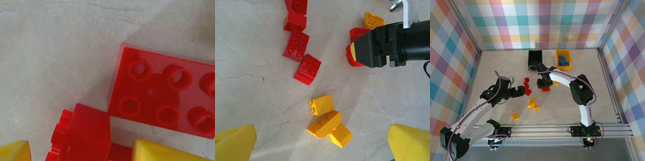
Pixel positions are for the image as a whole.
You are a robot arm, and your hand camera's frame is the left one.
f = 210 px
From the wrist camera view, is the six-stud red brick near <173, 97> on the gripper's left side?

No

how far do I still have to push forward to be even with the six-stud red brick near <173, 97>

~6 mm

